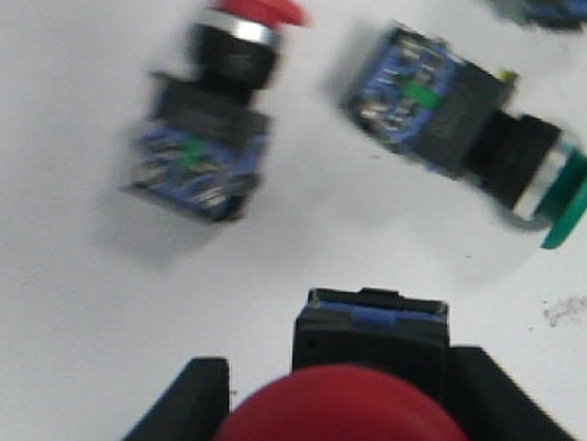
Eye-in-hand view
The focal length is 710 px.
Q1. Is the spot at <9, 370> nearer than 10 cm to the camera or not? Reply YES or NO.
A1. NO.

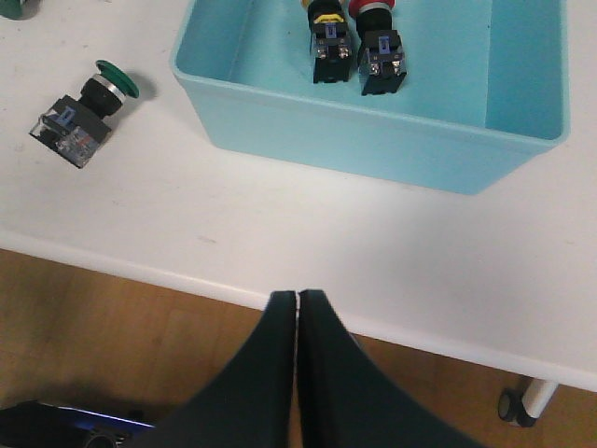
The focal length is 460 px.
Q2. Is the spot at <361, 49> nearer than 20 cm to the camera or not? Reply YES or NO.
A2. NO.

